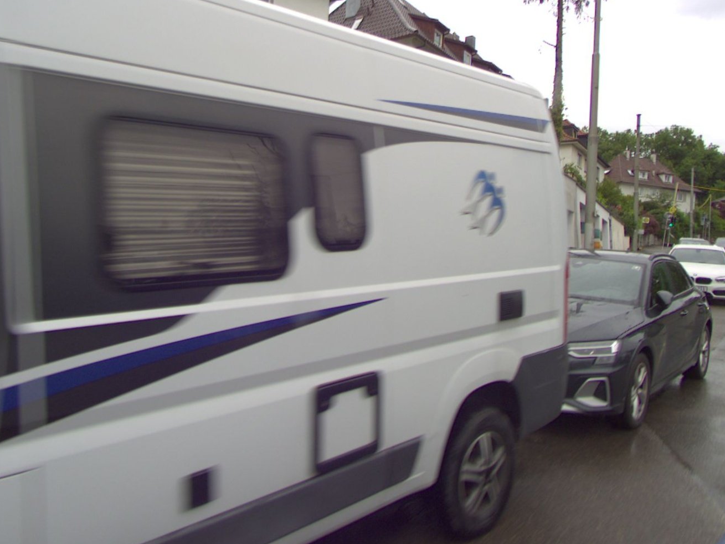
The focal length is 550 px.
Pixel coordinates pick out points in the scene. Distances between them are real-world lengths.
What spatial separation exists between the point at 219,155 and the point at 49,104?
62 centimetres

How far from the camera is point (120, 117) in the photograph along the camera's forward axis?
5.11 ft

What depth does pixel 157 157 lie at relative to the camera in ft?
6.02

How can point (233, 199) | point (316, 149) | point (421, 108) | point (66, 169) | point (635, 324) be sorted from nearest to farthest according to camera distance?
point (66, 169) < point (233, 199) < point (316, 149) < point (421, 108) < point (635, 324)

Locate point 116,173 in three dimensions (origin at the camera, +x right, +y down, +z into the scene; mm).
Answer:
(-767, -295, 1636)

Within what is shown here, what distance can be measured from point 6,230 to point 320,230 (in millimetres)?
1002

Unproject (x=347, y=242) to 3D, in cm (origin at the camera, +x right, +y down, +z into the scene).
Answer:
(-7, -12, 229)

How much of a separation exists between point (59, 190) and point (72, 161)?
0.09m

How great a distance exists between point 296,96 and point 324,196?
396 mm

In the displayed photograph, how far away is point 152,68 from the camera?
1.61m

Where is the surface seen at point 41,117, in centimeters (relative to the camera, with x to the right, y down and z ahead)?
(-88, -40, 141)

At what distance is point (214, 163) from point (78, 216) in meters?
0.57

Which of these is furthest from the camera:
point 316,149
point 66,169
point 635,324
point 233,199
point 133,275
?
point 635,324

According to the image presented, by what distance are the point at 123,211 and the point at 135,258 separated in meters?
0.20

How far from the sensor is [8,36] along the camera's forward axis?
1.40 meters

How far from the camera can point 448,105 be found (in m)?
2.73

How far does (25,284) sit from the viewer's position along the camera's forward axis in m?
1.34

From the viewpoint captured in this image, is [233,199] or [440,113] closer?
[233,199]

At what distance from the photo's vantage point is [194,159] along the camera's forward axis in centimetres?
186

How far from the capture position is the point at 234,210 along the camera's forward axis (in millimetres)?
1886

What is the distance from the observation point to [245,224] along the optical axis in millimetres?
2040

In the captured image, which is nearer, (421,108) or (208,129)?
(208,129)

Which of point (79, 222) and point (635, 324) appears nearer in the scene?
point (79, 222)
